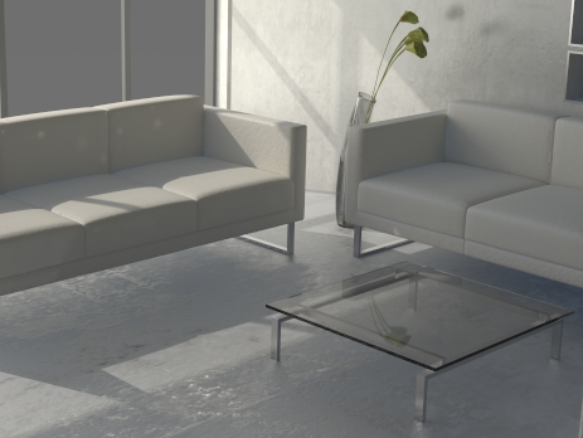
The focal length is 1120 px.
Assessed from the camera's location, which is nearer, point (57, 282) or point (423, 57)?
point (57, 282)

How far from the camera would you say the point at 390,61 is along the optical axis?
17.6 ft

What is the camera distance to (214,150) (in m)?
5.32

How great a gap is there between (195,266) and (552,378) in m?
1.69

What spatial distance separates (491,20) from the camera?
5.33 meters

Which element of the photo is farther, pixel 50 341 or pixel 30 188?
pixel 30 188

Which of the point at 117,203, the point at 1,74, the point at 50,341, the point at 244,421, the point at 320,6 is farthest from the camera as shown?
the point at 1,74

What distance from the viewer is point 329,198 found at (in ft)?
20.0

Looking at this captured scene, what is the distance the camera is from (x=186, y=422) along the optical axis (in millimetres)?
3421

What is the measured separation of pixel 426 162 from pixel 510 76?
567 millimetres

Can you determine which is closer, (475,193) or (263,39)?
(475,193)

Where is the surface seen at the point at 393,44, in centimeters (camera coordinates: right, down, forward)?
(52, -89, 577)

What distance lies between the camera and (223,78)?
783 cm

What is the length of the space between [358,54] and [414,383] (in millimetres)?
2591

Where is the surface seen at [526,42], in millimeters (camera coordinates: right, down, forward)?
(1075, -813, 5227)

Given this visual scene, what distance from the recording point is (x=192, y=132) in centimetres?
528

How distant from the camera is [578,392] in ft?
12.3

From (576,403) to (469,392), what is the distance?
333 mm

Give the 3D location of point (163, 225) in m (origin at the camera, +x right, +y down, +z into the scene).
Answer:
(-0.52, 0.03, 4.46)

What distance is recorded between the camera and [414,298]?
4.01 meters

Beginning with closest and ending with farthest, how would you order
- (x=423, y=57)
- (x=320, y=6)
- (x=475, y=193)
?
(x=475, y=193), (x=423, y=57), (x=320, y=6)

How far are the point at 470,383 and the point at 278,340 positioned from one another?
0.66m

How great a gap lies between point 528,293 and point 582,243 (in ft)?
1.65
